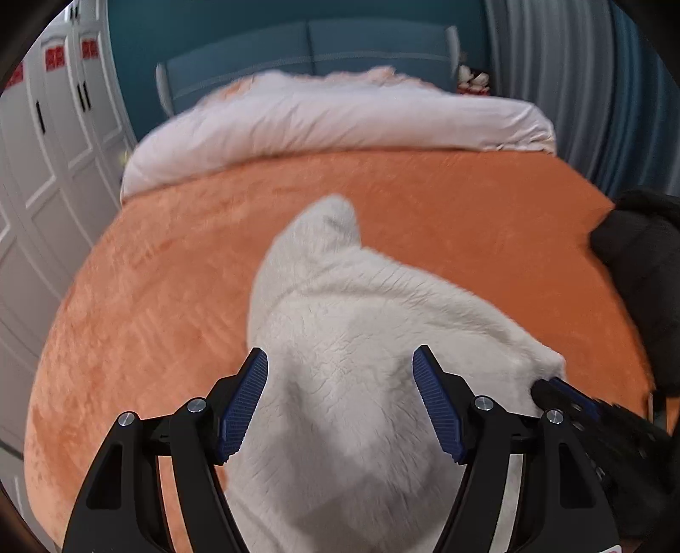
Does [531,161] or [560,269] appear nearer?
[560,269]

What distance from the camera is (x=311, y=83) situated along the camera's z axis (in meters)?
0.90

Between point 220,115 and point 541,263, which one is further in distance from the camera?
point 220,115

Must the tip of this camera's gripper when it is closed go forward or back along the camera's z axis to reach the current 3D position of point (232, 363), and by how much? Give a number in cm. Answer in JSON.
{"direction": "forward", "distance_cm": 15.9}

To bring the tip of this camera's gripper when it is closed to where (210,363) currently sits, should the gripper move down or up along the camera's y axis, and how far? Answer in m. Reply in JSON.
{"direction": "down", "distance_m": 0.061}

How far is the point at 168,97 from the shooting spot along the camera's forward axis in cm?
104.2

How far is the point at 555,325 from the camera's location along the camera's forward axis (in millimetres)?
285

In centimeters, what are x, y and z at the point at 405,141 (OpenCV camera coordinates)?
(18.5, -42.9, 67.8)

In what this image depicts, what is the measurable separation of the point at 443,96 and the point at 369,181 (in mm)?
489

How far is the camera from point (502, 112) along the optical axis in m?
0.67

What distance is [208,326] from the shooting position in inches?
12.94

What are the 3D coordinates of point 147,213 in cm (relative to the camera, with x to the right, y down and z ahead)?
(-59.1, -22.1, 61.4)

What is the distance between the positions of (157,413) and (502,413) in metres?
0.35

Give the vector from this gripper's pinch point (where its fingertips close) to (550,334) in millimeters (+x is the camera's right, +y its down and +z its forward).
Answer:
(287, 32, 146)

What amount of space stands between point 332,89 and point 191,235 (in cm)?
64.3

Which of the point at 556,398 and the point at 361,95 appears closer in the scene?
the point at 556,398

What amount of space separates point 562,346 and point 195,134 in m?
1.03

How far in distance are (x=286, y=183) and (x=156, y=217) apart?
394 millimetres

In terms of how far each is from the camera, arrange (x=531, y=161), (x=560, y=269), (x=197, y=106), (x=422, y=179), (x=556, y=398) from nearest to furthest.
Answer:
1. (x=556, y=398)
2. (x=560, y=269)
3. (x=422, y=179)
4. (x=531, y=161)
5. (x=197, y=106)

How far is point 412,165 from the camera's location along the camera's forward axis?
612 mm

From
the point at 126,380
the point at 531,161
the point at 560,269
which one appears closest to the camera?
the point at 126,380

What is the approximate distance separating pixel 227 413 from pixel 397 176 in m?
0.60

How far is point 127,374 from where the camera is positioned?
0.904 feet

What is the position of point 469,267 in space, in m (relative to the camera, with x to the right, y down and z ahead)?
(0.189, -0.028, 0.360)

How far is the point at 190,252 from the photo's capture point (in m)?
0.45

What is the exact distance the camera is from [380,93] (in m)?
0.65

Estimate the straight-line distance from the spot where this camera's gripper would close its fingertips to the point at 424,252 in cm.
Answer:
29.9
